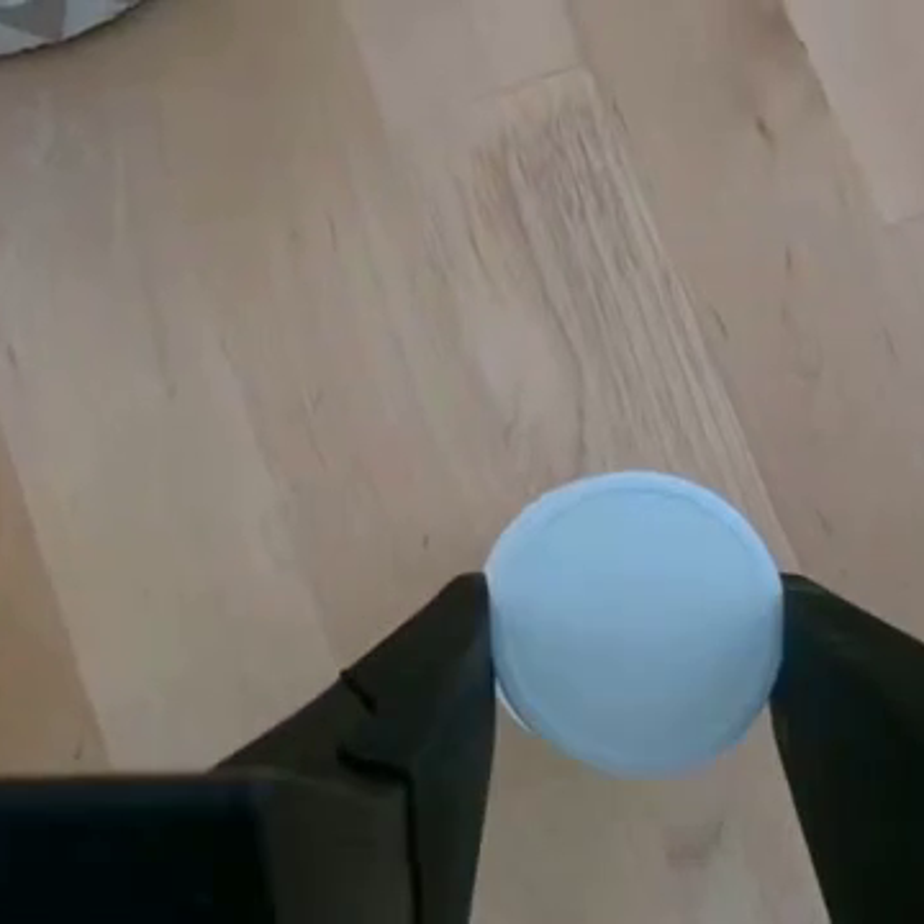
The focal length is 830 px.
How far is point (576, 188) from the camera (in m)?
0.177
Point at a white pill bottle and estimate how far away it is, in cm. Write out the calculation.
Location: (637, 617)
Edge pixels: (625, 474), (646, 776)
Apparent size = √((646 - 625)² + (776 - 474)²) = 303 px
True size ≈ 3.5 cm
Depth = focal length · true size / apparent size = 830 · 3.5 / 303 = 9.6 cm
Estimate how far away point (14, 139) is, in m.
0.173
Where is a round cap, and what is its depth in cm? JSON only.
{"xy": [509, 650], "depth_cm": 9.8}
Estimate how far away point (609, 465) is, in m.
0.170
